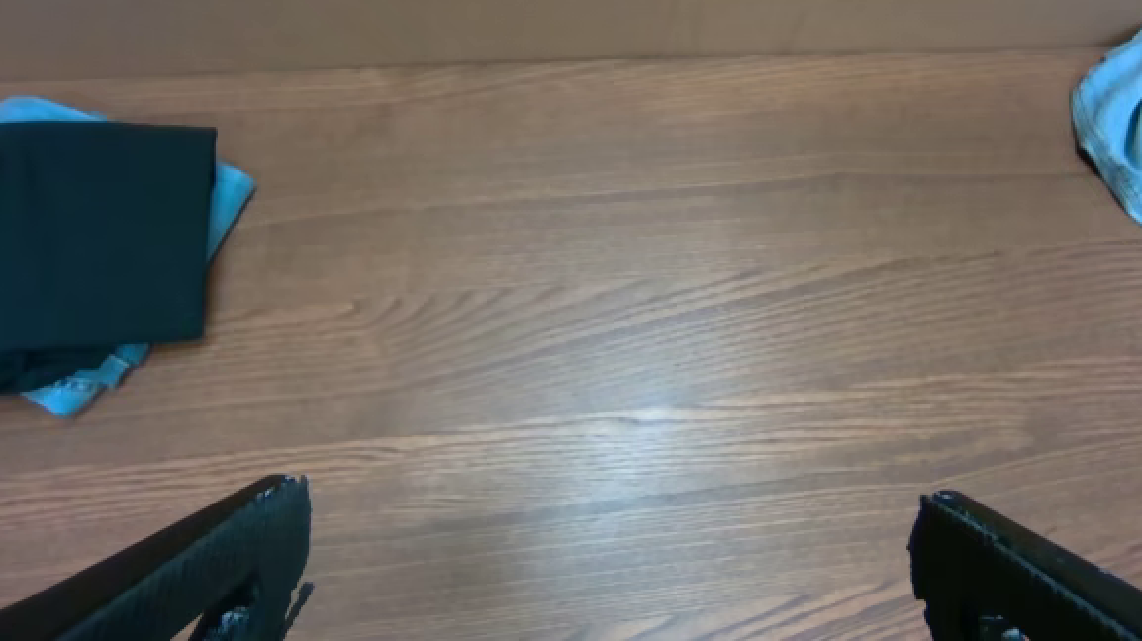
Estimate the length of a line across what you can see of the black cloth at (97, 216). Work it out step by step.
Real size ≈ 19.0 cm
Edges: (97, 123), (97, 363)
Size in the image = 363 − 123 = 240 px
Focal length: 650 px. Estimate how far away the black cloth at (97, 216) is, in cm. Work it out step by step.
Depth = focal length × real size / size in the image = 650 × 19.0 / 240 = 51.5 cm
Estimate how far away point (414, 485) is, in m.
0.515
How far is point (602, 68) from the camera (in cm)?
68.8
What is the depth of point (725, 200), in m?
0.644
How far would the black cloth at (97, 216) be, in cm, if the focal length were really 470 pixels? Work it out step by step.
Depth = focal length × real size / size in the image = 470 × 19.0 / 240 = 37.2 cm
